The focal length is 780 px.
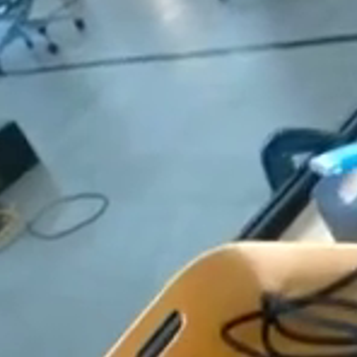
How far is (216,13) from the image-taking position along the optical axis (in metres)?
5.00

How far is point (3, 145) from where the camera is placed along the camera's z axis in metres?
4.12

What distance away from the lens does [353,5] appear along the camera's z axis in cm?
420.3

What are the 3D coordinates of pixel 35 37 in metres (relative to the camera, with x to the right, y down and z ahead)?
(-0.902, -0.911, 5.724)

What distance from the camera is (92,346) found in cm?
252.0

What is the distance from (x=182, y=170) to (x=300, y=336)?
2.90 metres

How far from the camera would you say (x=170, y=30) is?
5.05m

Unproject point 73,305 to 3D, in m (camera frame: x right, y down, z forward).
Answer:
(-0.348, 0.437, 2.791)

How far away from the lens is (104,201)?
11.231ft

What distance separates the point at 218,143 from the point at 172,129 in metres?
0.40

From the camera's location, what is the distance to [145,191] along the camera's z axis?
332.4cm

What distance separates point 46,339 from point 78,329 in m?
0.12

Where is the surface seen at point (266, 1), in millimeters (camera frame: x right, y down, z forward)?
(544, -1055, 4877)

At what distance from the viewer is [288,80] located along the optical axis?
3.73 meters

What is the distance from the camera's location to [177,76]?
4.41m

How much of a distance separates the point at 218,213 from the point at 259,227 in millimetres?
2289
